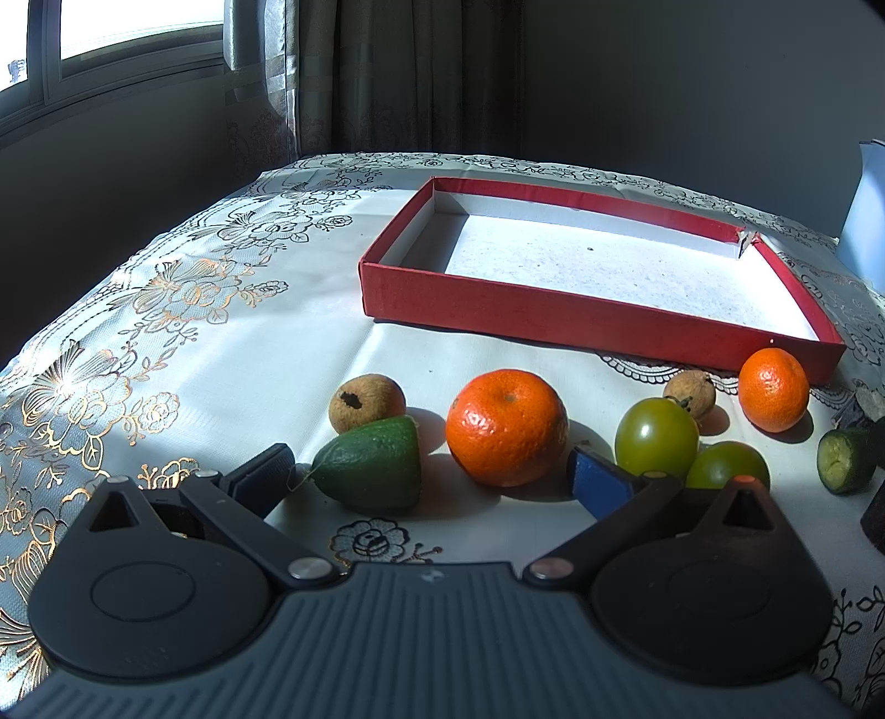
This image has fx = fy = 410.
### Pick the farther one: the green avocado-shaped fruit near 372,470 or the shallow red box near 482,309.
the shallow red box

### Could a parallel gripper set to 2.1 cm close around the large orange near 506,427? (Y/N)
N

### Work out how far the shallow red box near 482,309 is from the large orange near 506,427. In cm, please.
8.9 cm

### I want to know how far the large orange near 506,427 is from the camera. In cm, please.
13.2 cm

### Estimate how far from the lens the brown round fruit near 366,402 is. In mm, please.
151 mm

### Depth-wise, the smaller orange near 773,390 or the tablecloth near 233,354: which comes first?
the smaller orange

